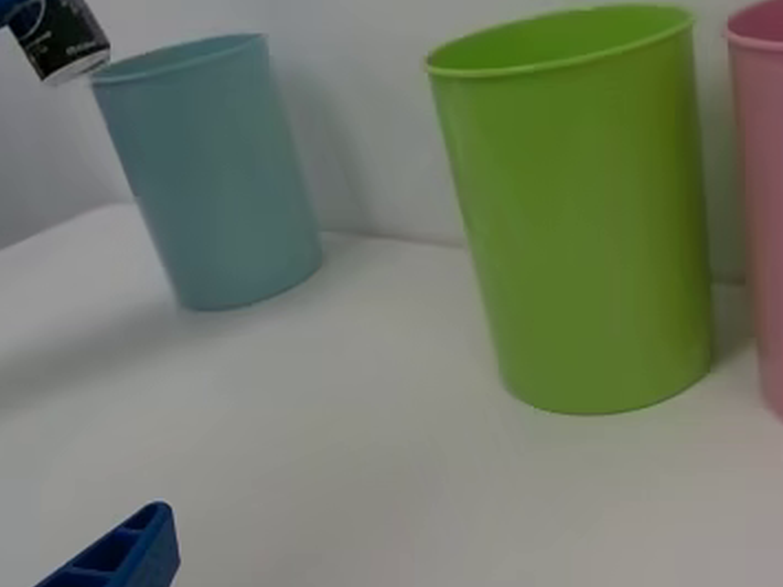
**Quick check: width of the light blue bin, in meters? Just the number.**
0.141

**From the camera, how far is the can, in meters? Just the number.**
0.525

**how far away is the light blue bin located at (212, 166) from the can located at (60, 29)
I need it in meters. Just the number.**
0.194

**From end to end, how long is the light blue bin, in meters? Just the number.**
0.258

